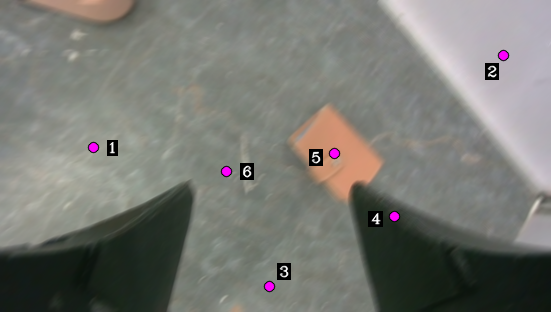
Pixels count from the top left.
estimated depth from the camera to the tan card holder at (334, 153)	34.0 centimeters
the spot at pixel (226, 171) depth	32.8 centimeters
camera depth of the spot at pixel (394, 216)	9.7 centimeters
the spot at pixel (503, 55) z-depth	37.0 centimeters
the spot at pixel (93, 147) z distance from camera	29.5 centimeters
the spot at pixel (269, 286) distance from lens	32.5 centimeters
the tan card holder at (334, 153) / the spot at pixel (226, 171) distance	13.1 centimeters
